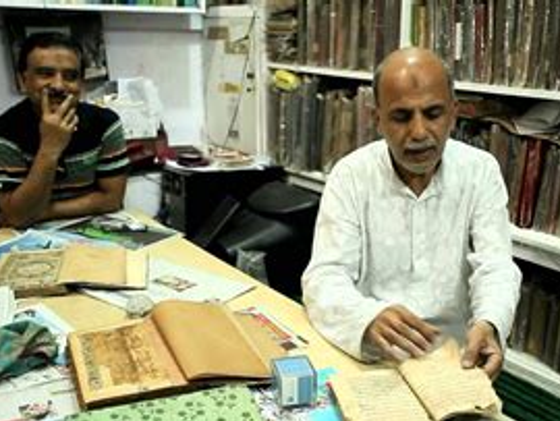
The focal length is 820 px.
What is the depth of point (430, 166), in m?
1.76
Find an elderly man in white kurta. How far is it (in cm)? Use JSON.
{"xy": [415, 231], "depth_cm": 180.2}
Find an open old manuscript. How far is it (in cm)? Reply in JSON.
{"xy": [169, 353], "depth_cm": 136.2}
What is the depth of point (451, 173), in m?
1.80
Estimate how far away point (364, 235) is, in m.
1.82
